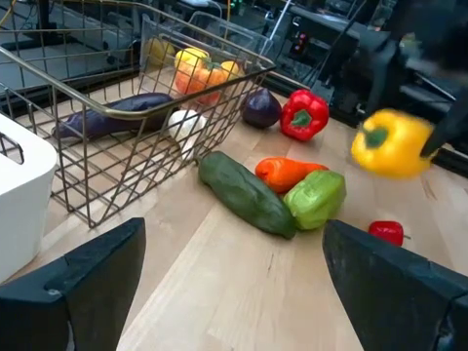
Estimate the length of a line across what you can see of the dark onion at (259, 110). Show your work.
True size ≈ 5.9 cm
Endpoints: (247, 123), (273, 97)
Apparent size = sqrt((273 - 247)^2 + (123 - 97)^2) = 37 px
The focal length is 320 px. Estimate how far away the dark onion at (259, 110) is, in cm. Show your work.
Depth = focal length * true size / apparent size = 320 * 5.9 / 37 = 51.0 cm
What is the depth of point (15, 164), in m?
0.221
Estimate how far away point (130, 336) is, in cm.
20.1
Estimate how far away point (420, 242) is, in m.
0.392
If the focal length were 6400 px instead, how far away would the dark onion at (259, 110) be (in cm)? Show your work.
Depth = focal length * true size / apparent size = 6400 * 5.9 / 37 = 1020.5 cm
